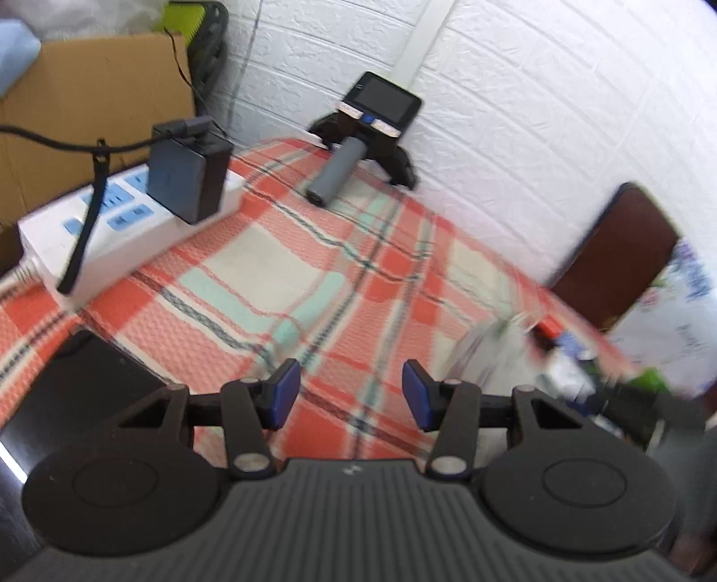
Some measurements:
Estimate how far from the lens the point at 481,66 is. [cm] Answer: About 37.0 cm
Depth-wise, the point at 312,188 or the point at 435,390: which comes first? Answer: The point at 435,390
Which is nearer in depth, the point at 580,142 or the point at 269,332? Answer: The point at 269,332
